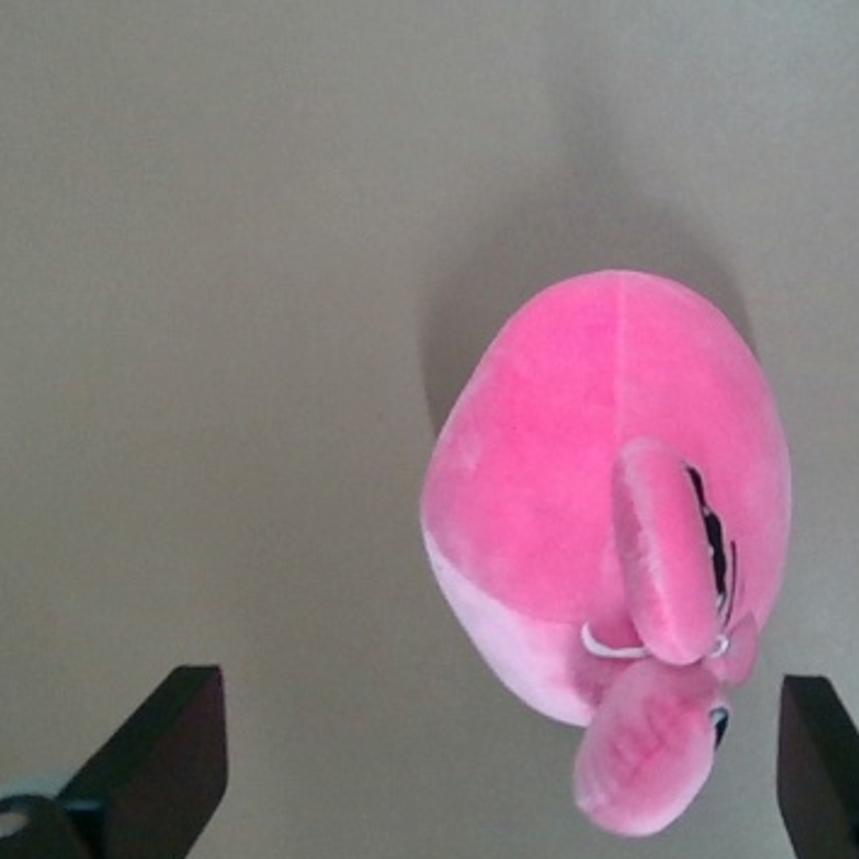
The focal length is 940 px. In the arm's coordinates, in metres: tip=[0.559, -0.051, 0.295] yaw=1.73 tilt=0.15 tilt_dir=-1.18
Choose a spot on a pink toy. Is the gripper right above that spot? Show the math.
Pink toy: pixel (607, 498)
Where the gripper would land: (590, 529)
Gap right in the image ≈ 0.005 m
Gap up in the image ≈ 0.009 m
Image right, in the arm's axes = (cos(yaw), sin(yaw)) = (cos(1.73), sin(1.73)) = (-0.159, 0.987)
Image up, in the arm's axes = (-sin(yaw), cos(yaw)) = (-0.987, -0.159)
Move = gap right × image right + gap up × image up = 0.005 × (-0.159, 0.987) + 0.009 × (-0.987, -0.159) = (-0.010, 0.004) m
Target = tip + move = (0.559, -0.051) + (-0.010, 0.004) = (0.549, -0.047) m
Length of the move = √((-0.010)² + 0.004²) = 0.011 m
Lined up (within 0.02 m)? 0.011 < 0.02, so yes
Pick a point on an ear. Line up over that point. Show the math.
Ear: pixel (661, 535)
Where the gripper would land: (590, 529)
Gap right in the image ≈ 0.022 m
Gap up in the image ≈ 0.008 m
Image right, in the arm's axes = (cos(yaw), sin(yaw)) = (cos(1.73), sin(1.73)) = (-0.159, 0.987)
Image up, in the arm's axes = (-sin(yaw), cos(yaw)) = (-0.987, -0.159)
Move = gap right × image right + gap up × image up = 0.022 × (-0.159, 0.987) + 0.008 × (-0.987, -0.159) = (-0.011, 0.020) m
Target = tip + move = (0.559, -0.051) + (-0.011, 0.020) = (0.548, -0.031) m
Length of the move = √((-0.011)² + 0.020²) = 0.023 m
Already lined up (within 0.02 m)? 0.023 ≥ 0.02, so no
